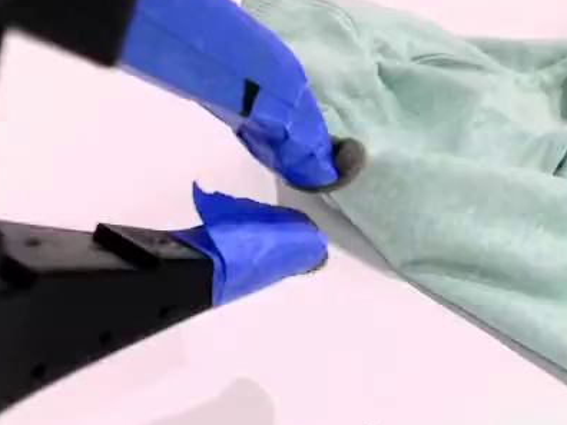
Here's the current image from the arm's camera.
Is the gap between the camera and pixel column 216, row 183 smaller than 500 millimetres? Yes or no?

yes

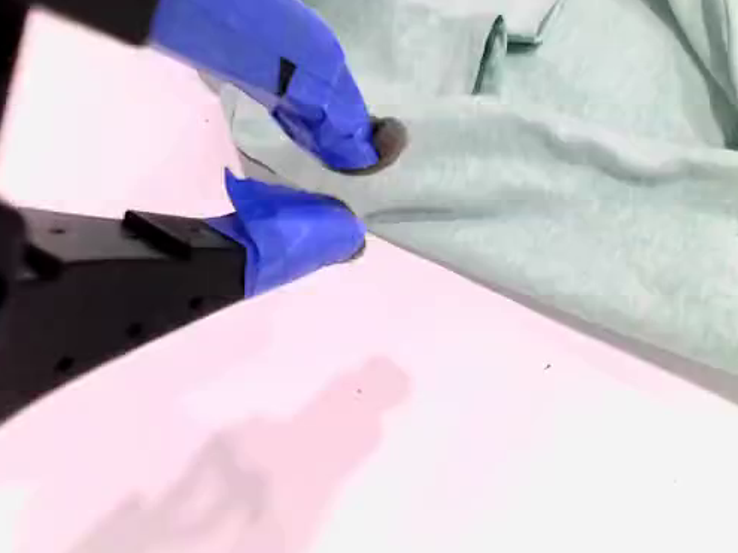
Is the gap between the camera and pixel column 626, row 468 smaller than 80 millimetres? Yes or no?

no

